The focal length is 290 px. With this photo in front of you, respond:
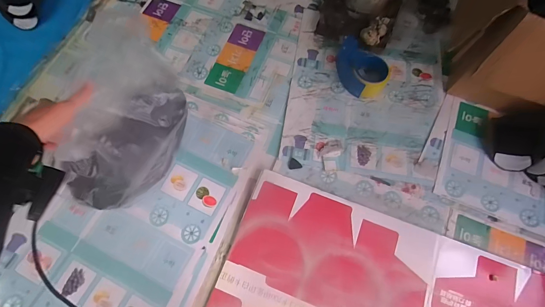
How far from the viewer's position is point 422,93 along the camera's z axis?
0.78 metres

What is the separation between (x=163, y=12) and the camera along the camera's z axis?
0.85m

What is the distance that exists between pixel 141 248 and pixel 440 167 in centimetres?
68.5

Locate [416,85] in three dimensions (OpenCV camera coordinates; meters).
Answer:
(0.384, -0.180, 0.785)

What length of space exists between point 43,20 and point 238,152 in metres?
0.67

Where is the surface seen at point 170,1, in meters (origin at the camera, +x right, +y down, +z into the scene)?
(-0.300, -0.447, 0.869)

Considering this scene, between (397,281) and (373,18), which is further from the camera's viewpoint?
(373,18)

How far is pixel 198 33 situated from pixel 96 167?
1.456 feet

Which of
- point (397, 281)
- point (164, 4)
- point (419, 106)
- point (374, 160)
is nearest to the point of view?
point (397, 281)

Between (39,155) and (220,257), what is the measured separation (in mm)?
354

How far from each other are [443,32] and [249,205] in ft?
2.45

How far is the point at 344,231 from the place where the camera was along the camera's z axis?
61.3cm

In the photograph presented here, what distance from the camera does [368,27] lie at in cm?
77.2

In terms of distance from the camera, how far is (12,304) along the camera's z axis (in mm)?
548

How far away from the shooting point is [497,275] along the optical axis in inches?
23.38

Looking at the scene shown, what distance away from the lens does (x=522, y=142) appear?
27.55 inches

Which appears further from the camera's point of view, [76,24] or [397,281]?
[76,24]

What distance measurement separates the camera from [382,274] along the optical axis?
0.58 m

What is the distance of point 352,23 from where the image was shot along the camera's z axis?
80.1cm

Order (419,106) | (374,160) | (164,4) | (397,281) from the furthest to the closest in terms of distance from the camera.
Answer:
(164,4), (419,106), (374,160), (397,281)

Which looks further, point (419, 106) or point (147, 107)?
point (419, 106)

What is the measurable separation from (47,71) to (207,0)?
47.0 centimetres

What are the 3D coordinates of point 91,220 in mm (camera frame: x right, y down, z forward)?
(-379, 141, 618)
